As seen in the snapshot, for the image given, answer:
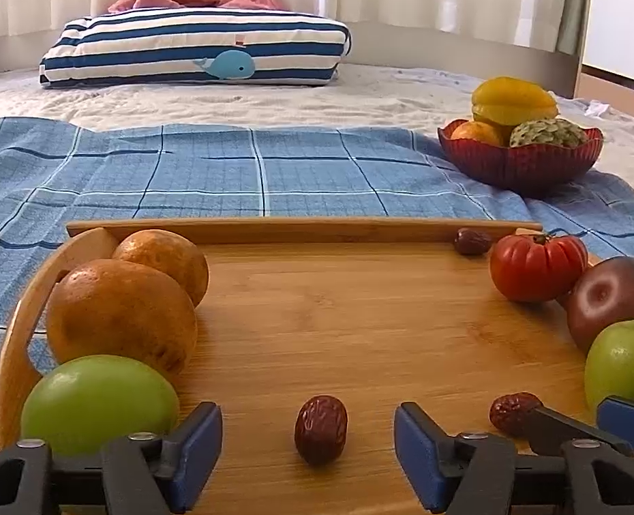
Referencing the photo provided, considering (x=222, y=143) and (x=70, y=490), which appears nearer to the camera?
(x=70, y=490)

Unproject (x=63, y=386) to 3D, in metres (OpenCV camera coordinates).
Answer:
(-0.082, 0.041, 0.147)

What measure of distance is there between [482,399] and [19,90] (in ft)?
4.256

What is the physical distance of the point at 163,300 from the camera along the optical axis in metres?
0.200

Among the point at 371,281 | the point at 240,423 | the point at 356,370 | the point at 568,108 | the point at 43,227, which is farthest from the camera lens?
the point at 568,108

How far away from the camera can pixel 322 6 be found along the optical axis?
1.525 metres

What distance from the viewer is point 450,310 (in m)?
0.312

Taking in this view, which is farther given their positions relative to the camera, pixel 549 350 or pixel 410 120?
pixel 410 120

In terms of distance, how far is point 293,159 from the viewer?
577 mm

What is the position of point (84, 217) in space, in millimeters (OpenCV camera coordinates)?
(-198, -36, 401)

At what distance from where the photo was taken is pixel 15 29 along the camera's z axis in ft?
4.538

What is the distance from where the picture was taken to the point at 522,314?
1.030 ft

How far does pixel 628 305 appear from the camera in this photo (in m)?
0.248

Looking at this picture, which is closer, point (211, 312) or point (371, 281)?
point (211, 312)

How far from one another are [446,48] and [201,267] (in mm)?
1671

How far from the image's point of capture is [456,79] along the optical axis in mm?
1486

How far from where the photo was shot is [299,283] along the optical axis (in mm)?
326

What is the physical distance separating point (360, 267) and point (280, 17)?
95.3 cm

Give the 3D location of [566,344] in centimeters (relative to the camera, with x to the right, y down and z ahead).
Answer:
(15.5, 5.2, 28.6)

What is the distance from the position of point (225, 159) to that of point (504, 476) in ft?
1.702

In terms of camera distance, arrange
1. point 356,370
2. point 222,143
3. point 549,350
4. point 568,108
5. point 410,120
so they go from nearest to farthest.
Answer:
point 356,370
point 549,350
point 222,143
point 410,120
point 568,108

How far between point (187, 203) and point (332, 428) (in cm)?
29.9

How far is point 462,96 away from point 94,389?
1228 mm
